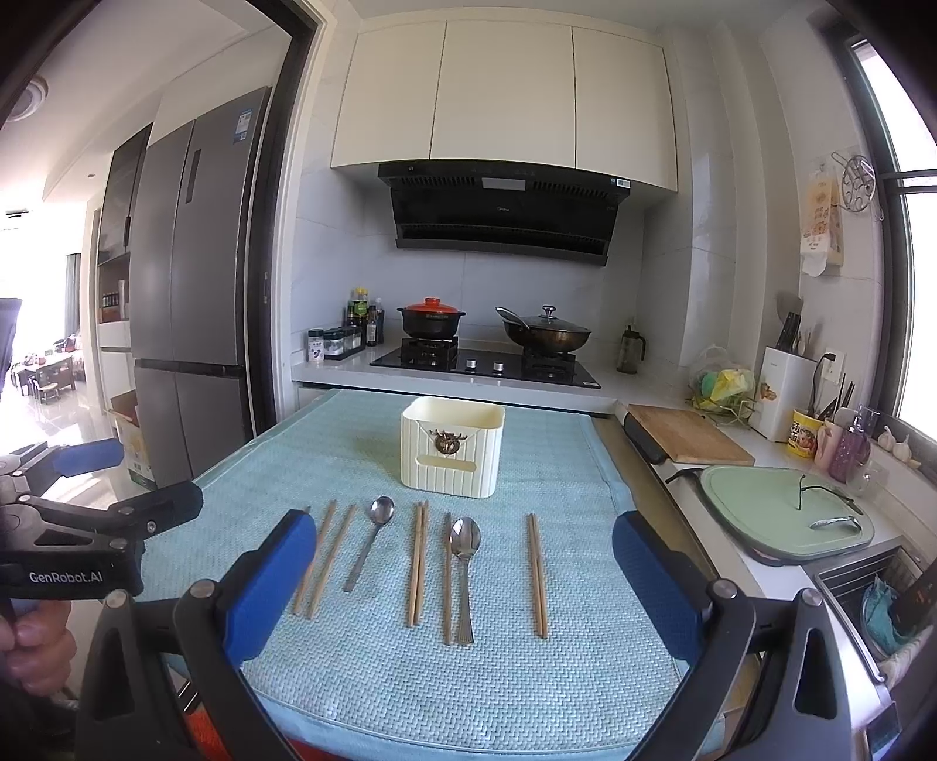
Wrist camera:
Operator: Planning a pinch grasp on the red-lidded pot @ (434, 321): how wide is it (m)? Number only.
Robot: 0.204
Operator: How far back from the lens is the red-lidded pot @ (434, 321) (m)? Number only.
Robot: 1.231
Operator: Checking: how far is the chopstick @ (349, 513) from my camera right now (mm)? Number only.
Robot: 503
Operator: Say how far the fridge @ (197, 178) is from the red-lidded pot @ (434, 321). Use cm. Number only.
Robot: 112.4
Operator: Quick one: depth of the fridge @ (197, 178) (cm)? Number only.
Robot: 86.9
